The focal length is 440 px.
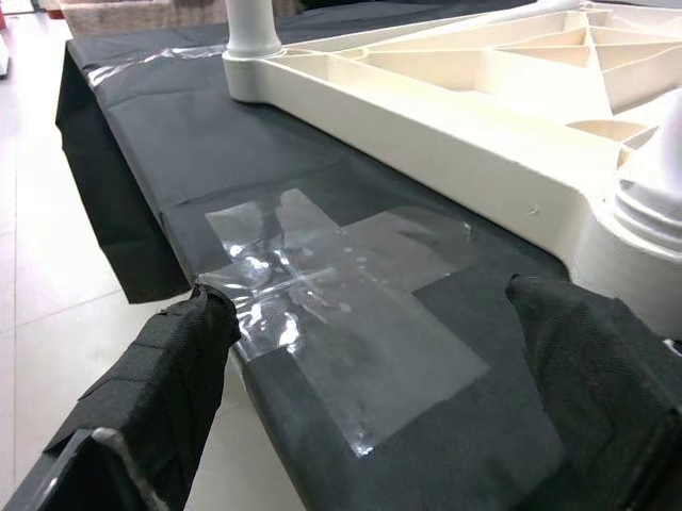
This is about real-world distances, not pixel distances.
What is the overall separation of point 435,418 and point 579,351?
0.065 meters

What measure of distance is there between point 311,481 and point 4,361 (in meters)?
1.181

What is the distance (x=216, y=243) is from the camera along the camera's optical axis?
21.0cm

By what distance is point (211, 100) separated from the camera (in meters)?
0.371

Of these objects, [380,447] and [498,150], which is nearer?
[380,447]

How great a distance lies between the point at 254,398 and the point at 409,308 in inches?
2.64

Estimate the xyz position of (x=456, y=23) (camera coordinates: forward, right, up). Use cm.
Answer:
(41.9, 10.8, 22.6)

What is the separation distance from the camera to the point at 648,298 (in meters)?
0.141

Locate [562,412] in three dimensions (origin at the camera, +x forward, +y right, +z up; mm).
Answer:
(82, 41, -30)

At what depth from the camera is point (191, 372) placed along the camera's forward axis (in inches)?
3.09

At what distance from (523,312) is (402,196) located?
0.149 meters

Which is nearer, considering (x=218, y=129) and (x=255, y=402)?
(x=255, y=402)

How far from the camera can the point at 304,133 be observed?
31.3 cm

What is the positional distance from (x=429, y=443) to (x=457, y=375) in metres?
0.027

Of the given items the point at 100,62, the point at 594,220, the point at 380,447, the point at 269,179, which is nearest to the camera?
the point at 380,447

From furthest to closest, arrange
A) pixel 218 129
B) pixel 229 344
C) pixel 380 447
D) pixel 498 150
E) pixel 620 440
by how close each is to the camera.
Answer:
pixel 218 129 > pixel 498 150 > pixel 380 447 > pixel 229 344 > pixel 620 440

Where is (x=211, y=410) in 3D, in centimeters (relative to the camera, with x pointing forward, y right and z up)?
(8.8, -2.8, -3.2)

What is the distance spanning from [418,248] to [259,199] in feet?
0.313

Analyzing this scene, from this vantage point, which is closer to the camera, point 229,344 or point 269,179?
point 229,344

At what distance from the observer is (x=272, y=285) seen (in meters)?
0.183

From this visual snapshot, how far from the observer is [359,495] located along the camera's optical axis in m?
0.114

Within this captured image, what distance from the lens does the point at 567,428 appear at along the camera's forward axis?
3.19 inches

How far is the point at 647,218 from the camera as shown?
0.442 ft
